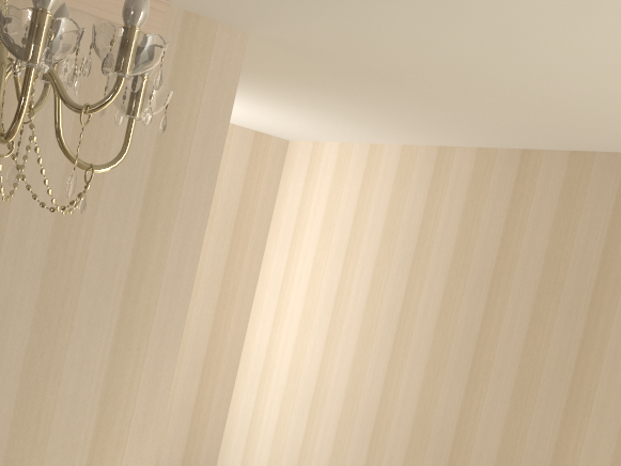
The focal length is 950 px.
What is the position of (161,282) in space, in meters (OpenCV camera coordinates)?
(-0.56, 0.19, 3.52)

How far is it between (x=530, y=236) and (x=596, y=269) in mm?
442

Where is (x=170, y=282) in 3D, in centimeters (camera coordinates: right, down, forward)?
(-53, 19, 354)

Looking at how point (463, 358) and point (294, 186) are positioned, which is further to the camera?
point (294, 186)

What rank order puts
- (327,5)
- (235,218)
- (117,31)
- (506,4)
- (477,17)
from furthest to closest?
(235,218) → (327,5) → (477,17) → (506,4) → (117,31)

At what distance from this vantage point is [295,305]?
6.32m

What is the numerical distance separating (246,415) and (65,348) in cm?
334

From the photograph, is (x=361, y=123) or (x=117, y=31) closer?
(x=117, y=31)

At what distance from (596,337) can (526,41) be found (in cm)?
188

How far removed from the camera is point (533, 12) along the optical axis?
8.75 feet

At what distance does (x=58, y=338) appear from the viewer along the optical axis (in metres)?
3.31

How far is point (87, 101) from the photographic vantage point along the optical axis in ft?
10.8

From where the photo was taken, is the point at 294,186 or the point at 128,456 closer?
the point at 128,456

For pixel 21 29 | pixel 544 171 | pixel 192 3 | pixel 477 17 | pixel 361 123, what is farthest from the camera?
pixel 361 123

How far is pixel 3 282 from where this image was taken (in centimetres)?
318

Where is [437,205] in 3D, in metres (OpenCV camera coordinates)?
(0.71, -0.15, 5.41)

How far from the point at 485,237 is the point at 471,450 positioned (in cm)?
110

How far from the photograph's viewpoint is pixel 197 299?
21.3 ft

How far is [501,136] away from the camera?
4.74 meters

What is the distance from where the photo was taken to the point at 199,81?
3526mm

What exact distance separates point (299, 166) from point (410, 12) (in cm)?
372

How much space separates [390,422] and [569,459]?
1223 millimetres

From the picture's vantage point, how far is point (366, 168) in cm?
600
